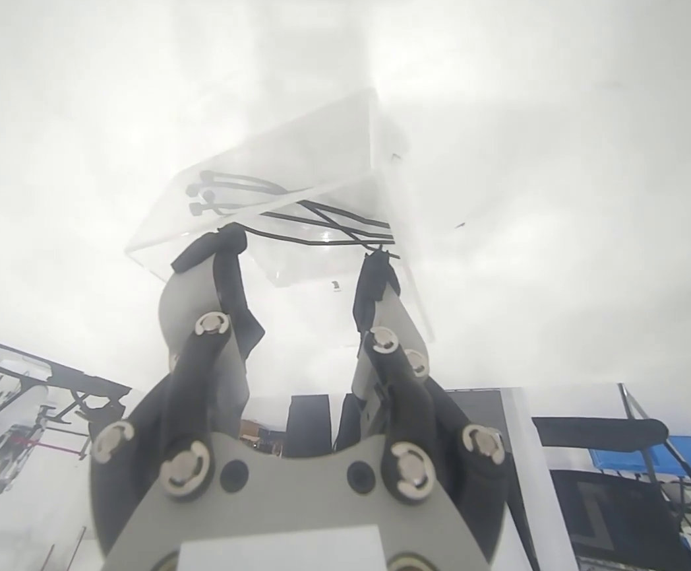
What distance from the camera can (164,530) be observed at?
2.18 inches

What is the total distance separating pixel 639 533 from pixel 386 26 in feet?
6.466

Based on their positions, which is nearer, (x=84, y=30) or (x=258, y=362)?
(x=84, y=30)

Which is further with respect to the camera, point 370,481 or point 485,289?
point 485,289

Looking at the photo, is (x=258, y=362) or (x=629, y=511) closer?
(x=258, y=362)

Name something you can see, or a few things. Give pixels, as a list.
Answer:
- clear plastic box (291, 146)

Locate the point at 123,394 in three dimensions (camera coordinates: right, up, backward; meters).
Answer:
(-1.624, -0.790, -1.965)

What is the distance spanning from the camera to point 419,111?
3.92 inches

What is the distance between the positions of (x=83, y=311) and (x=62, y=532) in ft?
19.637

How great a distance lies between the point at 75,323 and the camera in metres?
0.257

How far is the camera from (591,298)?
182mm

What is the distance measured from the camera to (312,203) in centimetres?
13.0

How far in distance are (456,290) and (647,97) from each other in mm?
105

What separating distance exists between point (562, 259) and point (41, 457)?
5.928 m

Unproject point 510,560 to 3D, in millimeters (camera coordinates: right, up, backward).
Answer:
(150, -257, -324)

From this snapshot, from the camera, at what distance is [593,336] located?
21.6 centimetres

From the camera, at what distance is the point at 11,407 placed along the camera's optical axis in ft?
6.362

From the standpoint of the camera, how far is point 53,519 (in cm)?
359.3
